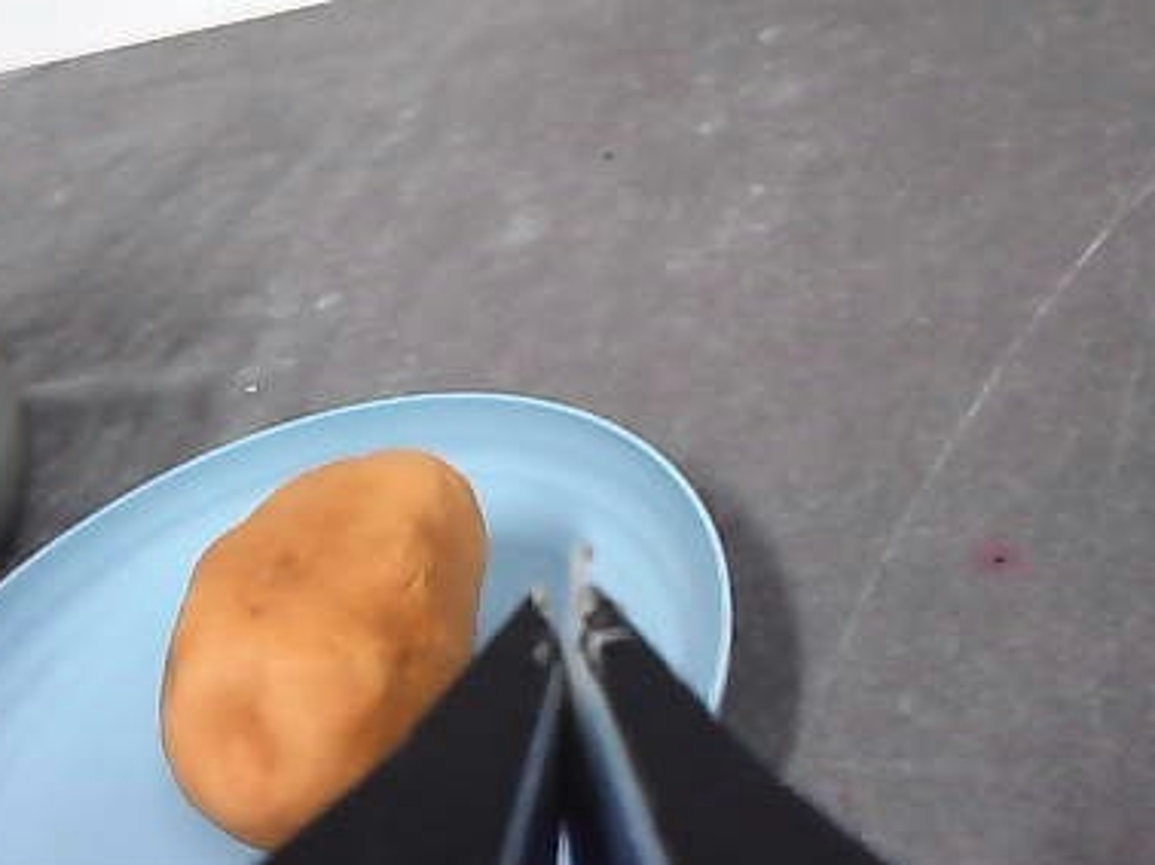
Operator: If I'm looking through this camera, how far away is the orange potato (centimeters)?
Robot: The camera is 25.7 centimeters from the orange potato.
